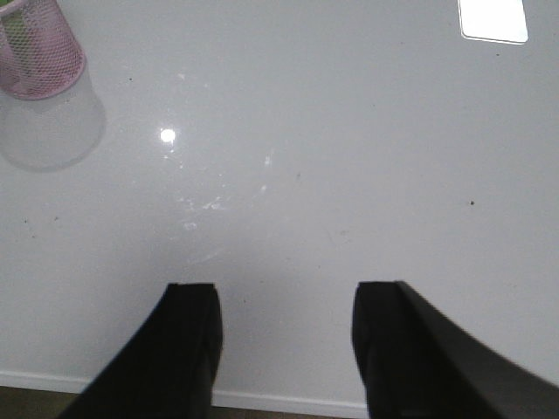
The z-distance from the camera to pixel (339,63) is 42.5 centimeters.
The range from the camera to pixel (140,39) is 42.5 centimeters.
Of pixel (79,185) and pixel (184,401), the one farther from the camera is pixel (79,185).
